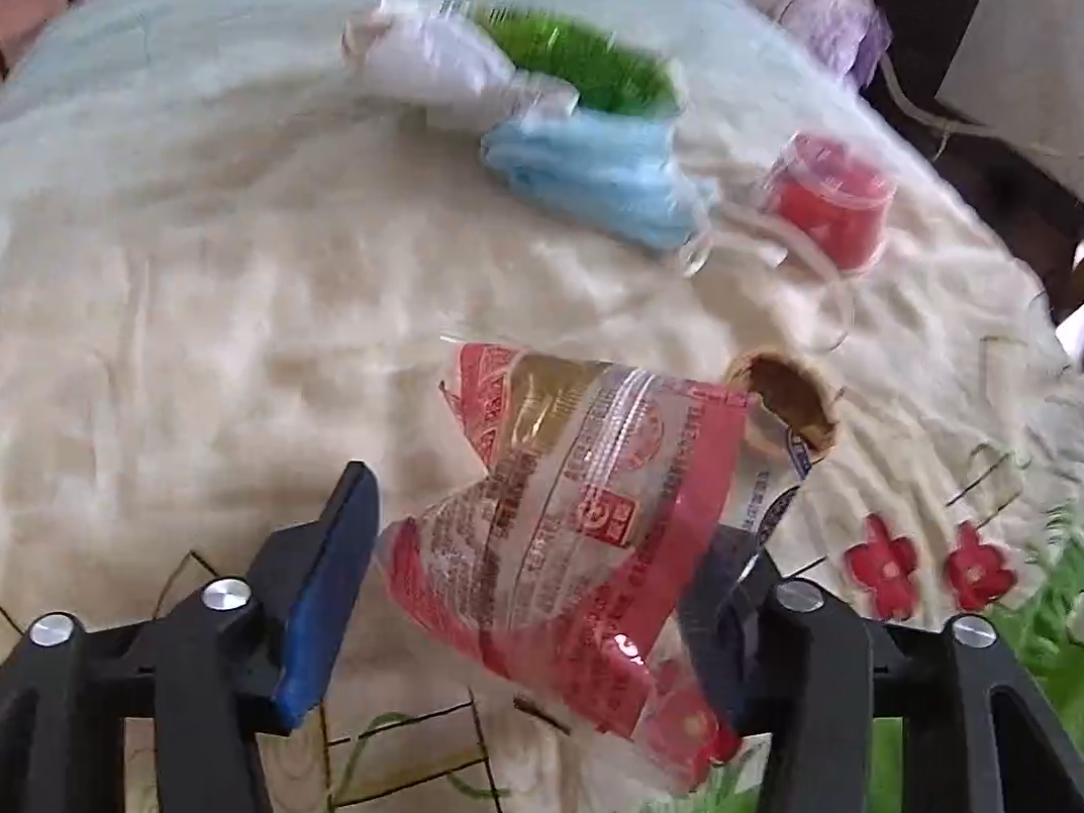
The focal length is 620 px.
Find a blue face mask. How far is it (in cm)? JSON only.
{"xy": [611, 171], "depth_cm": 18.5}
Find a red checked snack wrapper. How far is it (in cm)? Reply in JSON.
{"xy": [555, 573], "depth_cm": 8.7}
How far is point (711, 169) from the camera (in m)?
0.225
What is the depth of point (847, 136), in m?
0.257
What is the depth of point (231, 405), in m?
0.140
